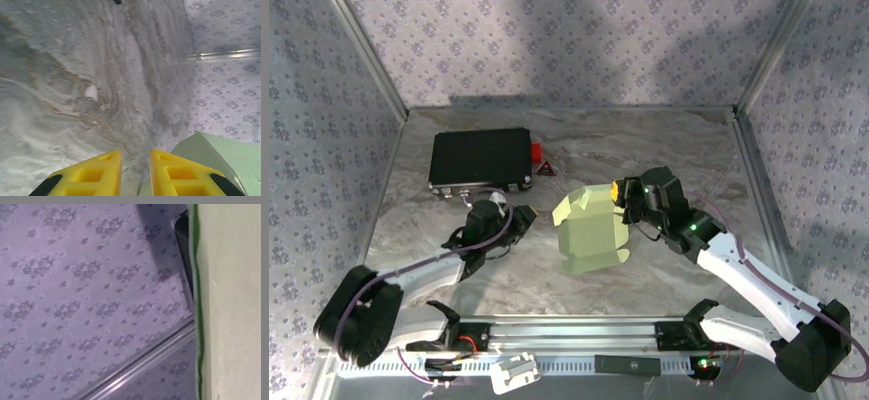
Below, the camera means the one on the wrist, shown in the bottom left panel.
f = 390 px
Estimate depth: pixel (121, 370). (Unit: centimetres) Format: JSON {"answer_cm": 93.4}
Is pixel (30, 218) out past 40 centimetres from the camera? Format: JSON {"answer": true}
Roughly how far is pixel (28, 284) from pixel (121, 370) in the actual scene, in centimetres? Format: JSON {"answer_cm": 35.2}
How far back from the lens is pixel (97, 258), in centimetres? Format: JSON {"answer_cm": 70.4}
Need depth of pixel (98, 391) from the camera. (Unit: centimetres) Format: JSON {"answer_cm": 92.1}
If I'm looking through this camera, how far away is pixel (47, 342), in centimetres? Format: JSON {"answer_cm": 77.2}
